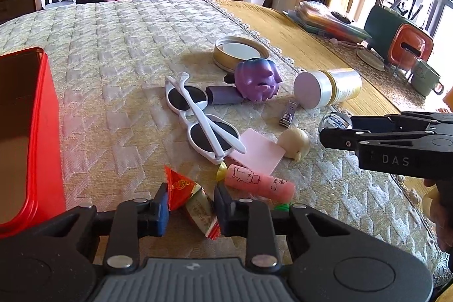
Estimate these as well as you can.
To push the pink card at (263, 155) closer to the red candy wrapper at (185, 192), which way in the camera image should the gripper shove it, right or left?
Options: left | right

left

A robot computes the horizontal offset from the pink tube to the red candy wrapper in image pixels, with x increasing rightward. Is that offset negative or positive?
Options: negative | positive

negative

